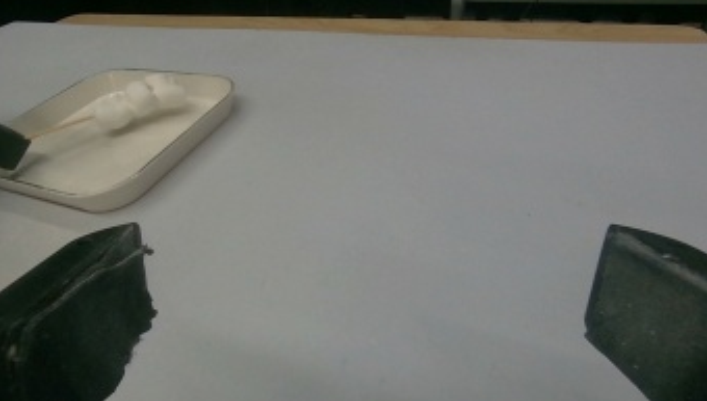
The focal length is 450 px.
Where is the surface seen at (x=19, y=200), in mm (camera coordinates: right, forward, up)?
(-210, 268, 0)

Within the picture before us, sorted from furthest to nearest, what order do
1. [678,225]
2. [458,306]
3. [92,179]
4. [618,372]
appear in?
[92,179]
[678,225]
[458,306]
[618,372]

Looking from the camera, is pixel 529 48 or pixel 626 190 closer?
pixel 626 190

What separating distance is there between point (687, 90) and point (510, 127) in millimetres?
118

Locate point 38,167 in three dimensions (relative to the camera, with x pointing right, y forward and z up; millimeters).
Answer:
(-217, 294, 23)

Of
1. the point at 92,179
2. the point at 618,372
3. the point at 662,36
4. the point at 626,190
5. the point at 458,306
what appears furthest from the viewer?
the point at 662,36

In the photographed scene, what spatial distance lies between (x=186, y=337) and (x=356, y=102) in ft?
0.679

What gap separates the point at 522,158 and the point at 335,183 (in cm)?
10.5

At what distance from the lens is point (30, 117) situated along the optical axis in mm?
323

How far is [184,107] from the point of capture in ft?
1.131

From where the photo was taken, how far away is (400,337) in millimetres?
177

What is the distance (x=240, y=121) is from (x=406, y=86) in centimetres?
12.5

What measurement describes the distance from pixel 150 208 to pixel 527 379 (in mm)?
208

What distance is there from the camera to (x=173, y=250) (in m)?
0.224

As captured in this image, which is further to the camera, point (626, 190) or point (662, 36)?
point (662, 36)

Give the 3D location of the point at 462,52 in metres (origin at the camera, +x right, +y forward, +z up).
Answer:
(0.088, 0.380, 0.120)

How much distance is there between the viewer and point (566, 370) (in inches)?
6.41

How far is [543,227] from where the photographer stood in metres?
0.218

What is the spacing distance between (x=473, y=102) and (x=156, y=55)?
0.317 metres

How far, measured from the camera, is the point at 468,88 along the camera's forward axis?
331 millimetres

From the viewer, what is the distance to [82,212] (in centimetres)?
25.3

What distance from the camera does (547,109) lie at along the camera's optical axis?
30.0 cm

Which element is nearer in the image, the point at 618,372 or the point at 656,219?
the point at 618,372
